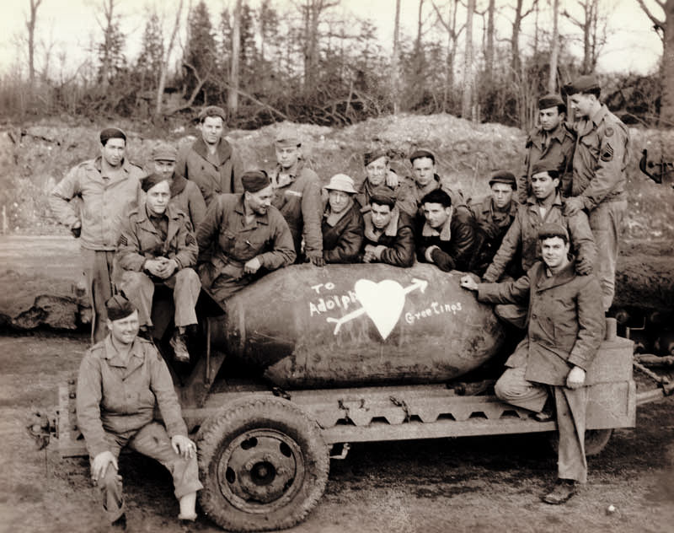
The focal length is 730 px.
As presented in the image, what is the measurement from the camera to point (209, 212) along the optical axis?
19.3ft

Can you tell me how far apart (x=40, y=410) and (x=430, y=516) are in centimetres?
420

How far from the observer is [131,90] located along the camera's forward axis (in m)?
23.1

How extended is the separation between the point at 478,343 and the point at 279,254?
1782mm

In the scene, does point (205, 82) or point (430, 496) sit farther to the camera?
point (205, 82)

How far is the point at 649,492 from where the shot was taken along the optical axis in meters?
5.80

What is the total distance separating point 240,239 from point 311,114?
1748cm

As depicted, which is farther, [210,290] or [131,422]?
[210,290]

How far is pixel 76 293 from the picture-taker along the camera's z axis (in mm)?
10859

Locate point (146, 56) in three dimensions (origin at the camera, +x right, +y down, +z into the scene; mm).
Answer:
(-6245, -6879, 23766)

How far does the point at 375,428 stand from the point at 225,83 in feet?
64.0

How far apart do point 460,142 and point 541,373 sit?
14973mm

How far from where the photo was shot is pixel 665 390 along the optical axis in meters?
6.34

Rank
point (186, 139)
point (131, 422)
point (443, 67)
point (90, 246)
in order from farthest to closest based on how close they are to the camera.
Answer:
point (443, 67) > point (186, 139) > point (90, 246) > point (131, 422)

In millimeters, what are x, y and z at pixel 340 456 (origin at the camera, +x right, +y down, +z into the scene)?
(28, 1398, 5344)

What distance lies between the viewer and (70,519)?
16.6ft

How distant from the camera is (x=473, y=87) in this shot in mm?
22625

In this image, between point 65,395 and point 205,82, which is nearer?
point 65,395

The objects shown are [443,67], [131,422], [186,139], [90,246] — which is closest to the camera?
[131,422]

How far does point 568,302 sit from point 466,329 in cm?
84

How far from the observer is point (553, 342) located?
218 inches

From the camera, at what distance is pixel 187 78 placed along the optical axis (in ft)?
78.0

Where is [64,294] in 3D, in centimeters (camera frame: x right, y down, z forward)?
(-408, 42, 1088)
